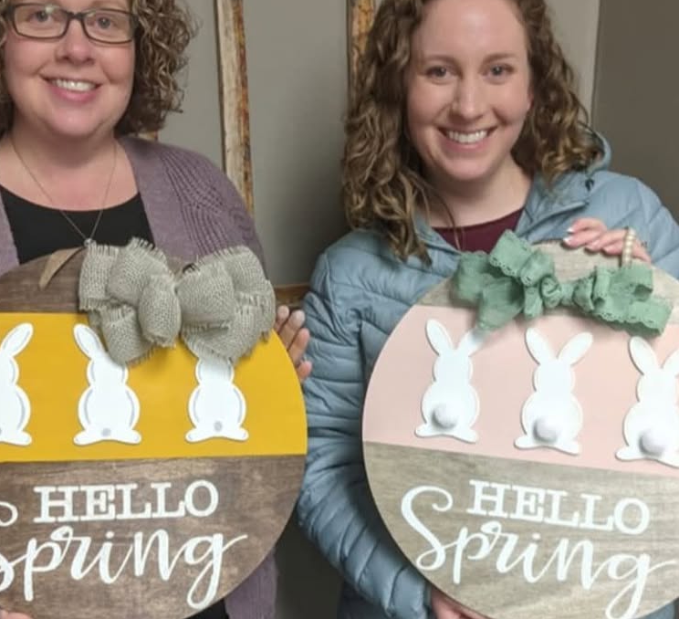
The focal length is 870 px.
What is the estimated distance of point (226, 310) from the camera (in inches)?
36.2

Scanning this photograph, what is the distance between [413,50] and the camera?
1114 millimetres

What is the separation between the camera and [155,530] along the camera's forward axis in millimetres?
968

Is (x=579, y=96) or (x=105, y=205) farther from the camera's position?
(x=579, y=96)

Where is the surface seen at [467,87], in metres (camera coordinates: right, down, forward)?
(0.16, -0.27, 1.06)

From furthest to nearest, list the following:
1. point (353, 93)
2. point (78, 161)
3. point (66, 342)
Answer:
1. point (353, 93)
2. point (78, 161)
3. point (66, 342)

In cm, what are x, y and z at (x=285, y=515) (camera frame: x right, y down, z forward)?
(-6, 23, 100)

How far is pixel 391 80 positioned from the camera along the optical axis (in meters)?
1.15

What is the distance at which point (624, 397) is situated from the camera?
3.21 ft

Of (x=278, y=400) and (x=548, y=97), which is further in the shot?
(x=548, y=97)

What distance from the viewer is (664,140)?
1.45 m

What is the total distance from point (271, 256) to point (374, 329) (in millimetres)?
469

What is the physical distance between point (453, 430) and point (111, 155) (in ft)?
1.88

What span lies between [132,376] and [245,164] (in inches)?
24.5

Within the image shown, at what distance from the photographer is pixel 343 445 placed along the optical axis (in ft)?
3.88

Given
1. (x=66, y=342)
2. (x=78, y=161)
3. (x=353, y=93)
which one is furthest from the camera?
(x=353, y=93)

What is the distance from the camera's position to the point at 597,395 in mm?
982

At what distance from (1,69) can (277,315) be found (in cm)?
45

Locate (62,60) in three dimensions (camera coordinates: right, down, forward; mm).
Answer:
(-328, -294, 1024)

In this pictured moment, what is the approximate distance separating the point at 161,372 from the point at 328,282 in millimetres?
307

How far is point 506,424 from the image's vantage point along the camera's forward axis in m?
0.99

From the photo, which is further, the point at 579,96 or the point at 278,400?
the point at 579,96

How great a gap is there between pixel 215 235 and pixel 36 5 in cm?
35
